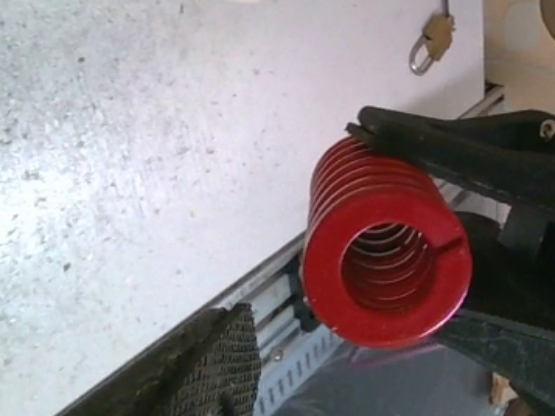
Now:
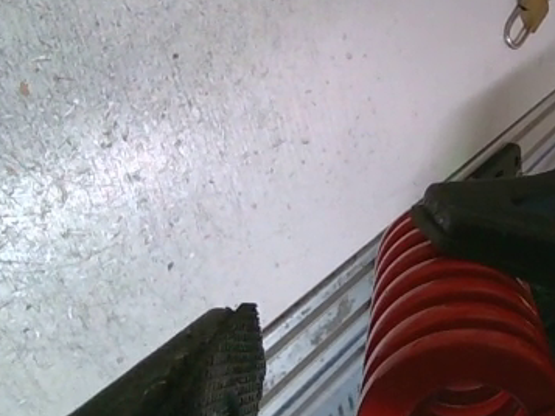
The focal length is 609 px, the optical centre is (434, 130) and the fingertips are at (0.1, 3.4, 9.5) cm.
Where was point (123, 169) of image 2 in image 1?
[22, 167]
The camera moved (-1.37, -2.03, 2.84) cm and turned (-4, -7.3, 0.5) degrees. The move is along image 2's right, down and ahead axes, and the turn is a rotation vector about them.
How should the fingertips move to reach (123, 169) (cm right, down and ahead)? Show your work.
Same point in image 1: (22, 167)
Lens distortion: small
Without the rotation = (22, 167) rotated by (4, 7.3, -0.5) degrees = (127, 126)
Disparity in y = 126 - 169 = -43 px
Pixels from centre = 126 - 130 = -4 px
Depth = (focal length · move down - pixels from centre · move ahead) / disparity = (609 · (-2.03) - (-4) · 2.84) / (-43) = (-1236.27 - (-11.36)) / (-43) = -1224.91 / (-43) = 28.5 cm
Right of the camera = (x - centre x) · depth / focal length = (123 - 434) · 28.5 / 609 = -14.6 cm
Down from the camera = (y - centre y) · depth / focal length = (169 - 130) · 28.5 / 609 = 1.8 cm
Offset = (right, down, depth) - fingertips = (-14.6, 1.8, 28.5) - (0.1, 3.4, 9.5) = (-14.7, -1.6, 19.0) cm
Between the fingers? no
